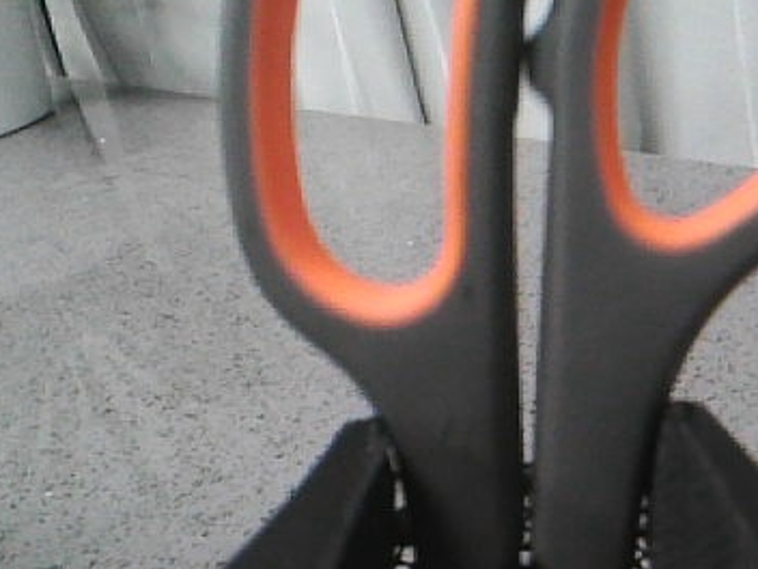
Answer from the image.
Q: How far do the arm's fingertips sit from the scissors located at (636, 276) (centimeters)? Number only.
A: 3.2
